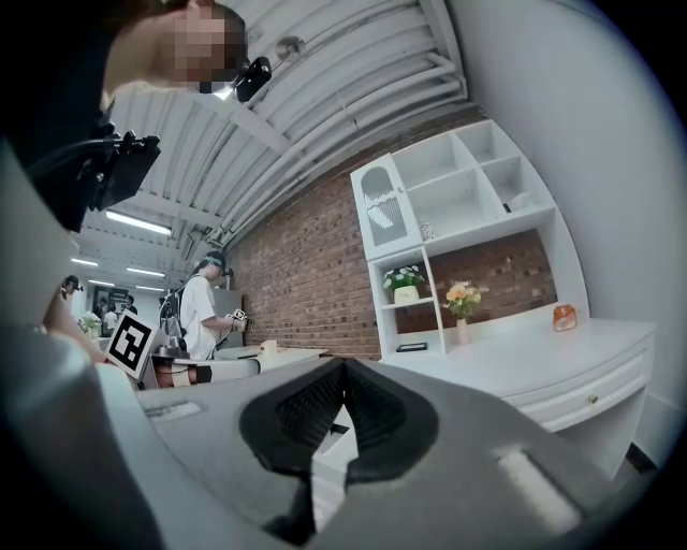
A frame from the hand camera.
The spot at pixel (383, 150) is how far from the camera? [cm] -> 130.0
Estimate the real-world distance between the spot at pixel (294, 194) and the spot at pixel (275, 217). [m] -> 0.414
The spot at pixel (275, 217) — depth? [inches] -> 80.6
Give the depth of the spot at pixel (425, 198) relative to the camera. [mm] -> 849
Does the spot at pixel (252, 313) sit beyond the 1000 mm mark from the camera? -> yes
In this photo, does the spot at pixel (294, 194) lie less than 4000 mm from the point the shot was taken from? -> yes
